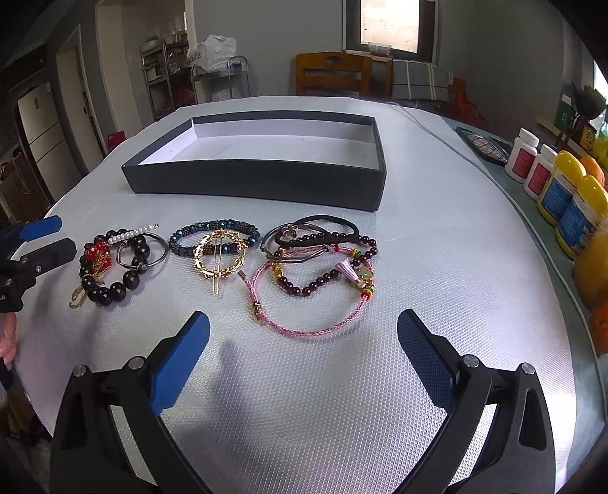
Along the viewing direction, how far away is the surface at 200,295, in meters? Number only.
0.145
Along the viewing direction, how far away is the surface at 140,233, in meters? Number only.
0.170
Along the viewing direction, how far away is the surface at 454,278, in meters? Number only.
0.148
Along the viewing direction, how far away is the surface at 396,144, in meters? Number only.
0.307
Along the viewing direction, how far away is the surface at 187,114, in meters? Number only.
0.513
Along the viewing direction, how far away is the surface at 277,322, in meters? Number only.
0.132
